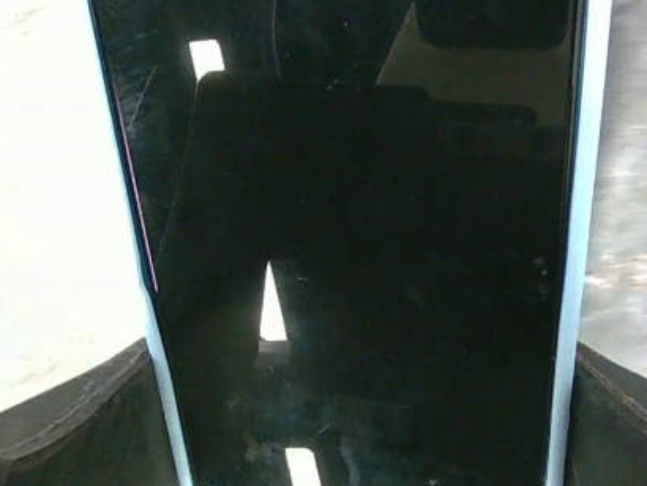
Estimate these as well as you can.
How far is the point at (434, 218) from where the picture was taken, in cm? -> 9.6 cm.
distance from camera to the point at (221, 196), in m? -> 0.102 m.
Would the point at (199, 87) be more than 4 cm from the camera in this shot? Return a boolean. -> True
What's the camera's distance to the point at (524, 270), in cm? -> 9.7 cm.
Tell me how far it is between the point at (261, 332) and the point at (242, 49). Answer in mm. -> 47 mm.
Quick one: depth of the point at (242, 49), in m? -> 0.092 m.
